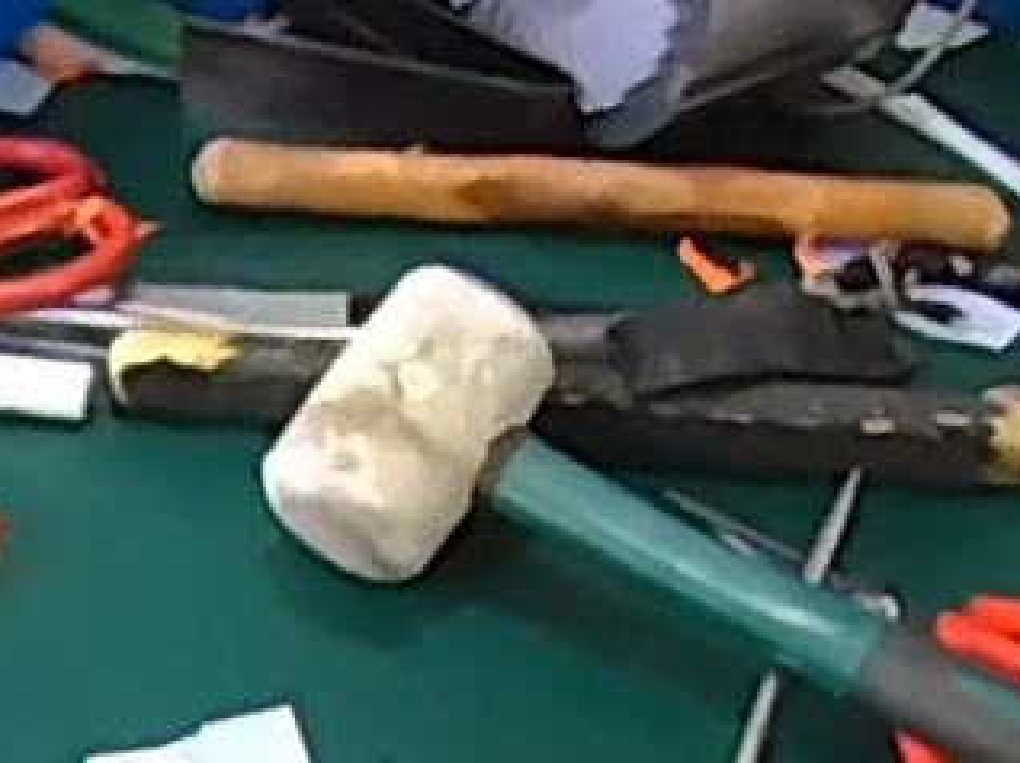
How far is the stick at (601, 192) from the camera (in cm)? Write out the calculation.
Edge pixels: (192, 176), (1010, 218)
Actual size ~ 25.4 cm
Size in the image = sqrt((1010 - 192)**2 + (218 - 176)**2) = 819 px
Focal length ~ 2190 px
Distance from the camera = focal length * actual size / size in the image = 2190 * 25.4 / 819 = 67.9 cm
